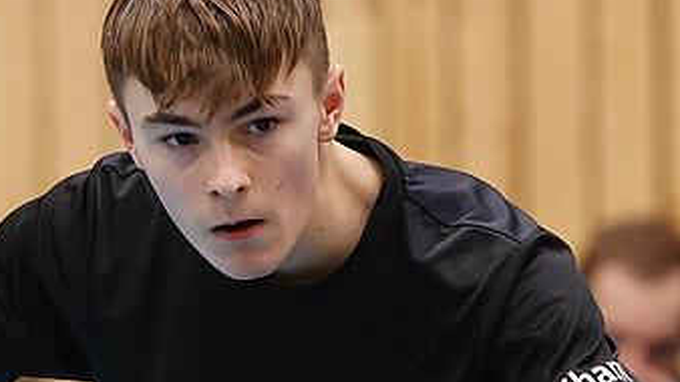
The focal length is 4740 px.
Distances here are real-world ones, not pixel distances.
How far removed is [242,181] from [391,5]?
8565mm

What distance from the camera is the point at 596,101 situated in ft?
46.5

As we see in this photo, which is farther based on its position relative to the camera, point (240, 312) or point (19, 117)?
point (19, 117)

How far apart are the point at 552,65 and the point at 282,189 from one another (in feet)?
27.8

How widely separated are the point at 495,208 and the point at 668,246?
5.73m

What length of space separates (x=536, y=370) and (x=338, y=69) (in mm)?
470

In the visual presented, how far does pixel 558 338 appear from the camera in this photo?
5.82m

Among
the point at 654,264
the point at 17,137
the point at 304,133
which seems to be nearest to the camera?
the point at 304,133

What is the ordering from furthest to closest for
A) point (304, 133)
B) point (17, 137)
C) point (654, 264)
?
point (17, 137) → point (654, 264) → point (304, 133)

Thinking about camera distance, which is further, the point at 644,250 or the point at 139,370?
the point at 644,250

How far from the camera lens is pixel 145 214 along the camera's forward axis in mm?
6495

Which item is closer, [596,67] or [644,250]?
[644,250]

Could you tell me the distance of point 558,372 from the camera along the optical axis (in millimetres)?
5777

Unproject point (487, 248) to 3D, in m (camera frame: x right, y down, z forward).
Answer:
(0.19, 0.07, 6.08)

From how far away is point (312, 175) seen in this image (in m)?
5.85

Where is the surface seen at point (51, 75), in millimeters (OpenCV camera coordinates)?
(-852, -342, 13992)

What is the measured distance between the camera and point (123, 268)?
645 centimetres

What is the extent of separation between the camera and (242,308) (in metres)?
6.30

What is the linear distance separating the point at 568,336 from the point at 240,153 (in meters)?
0.49

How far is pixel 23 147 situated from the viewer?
45.9 ft

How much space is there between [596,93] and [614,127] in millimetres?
116

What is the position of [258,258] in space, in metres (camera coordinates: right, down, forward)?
(-0.10, 0.08, 5.84)

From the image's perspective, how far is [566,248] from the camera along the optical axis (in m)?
6.08
